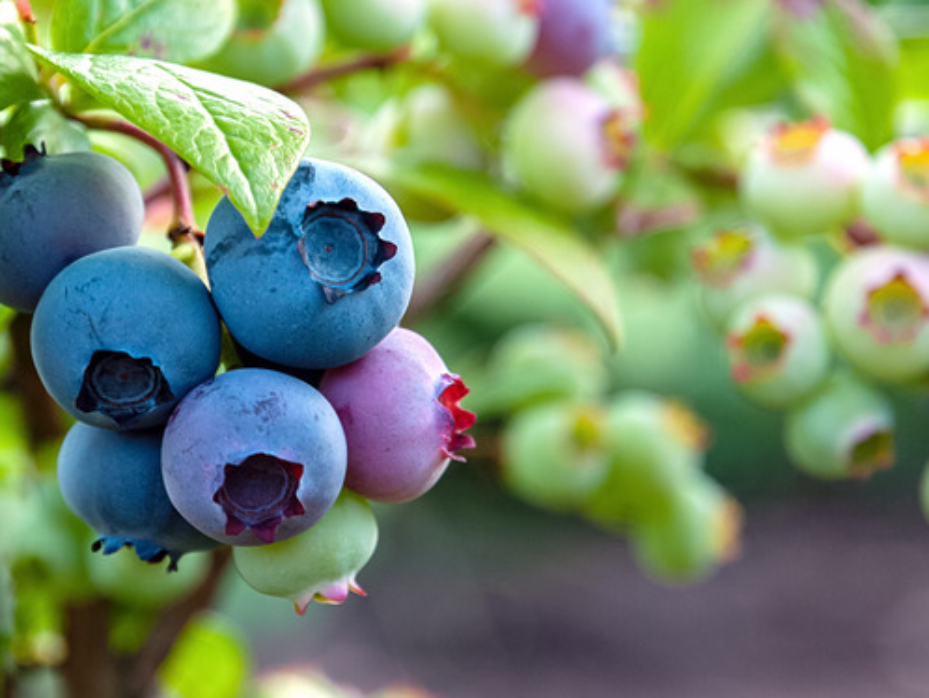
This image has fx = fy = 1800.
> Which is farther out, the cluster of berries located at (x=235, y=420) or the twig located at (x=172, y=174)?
The twig.
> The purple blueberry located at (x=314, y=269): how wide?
1.5cm.
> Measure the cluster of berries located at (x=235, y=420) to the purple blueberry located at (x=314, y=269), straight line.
1.3cm.
